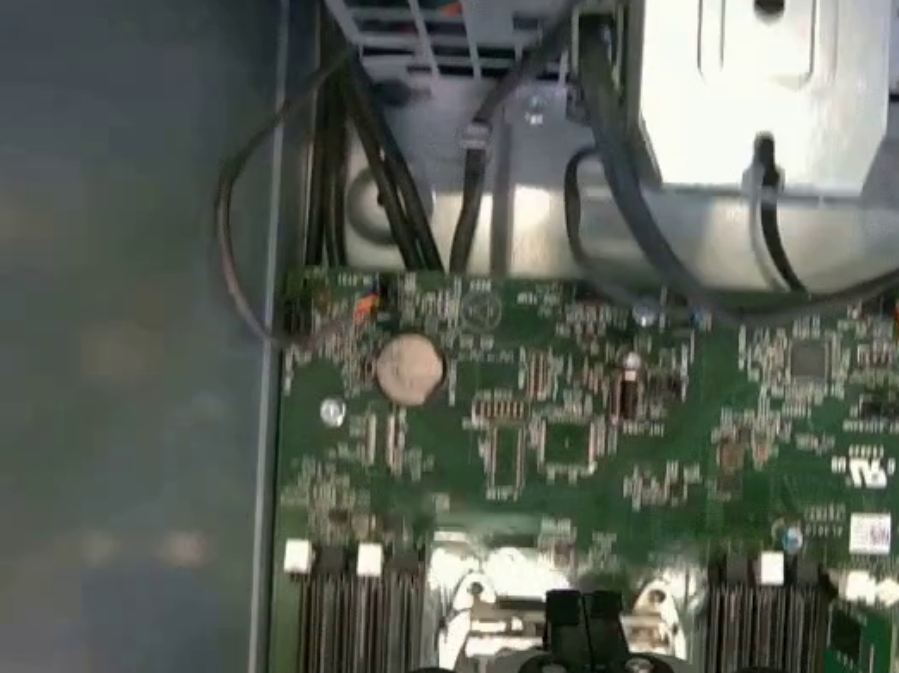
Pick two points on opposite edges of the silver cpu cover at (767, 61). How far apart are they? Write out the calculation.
True size ≈ 5.0 cm
Edge pixels: (630, 56), (888, 66)
Size in the image = √((888 − 630)² + (66 − 56)²) = 258 px
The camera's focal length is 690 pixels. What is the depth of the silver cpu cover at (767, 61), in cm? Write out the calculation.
Distance = focal length × true size / size in the image = 690 × 5.0 / 258 = 13.4 cm
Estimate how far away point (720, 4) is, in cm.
13.0
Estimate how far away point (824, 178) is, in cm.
13.0
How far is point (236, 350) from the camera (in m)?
0.183
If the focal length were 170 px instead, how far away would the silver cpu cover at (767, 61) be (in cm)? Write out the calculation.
Distance = focal length × true size / size in the image = 170 × 5.0 / 258 = 3.3 cm
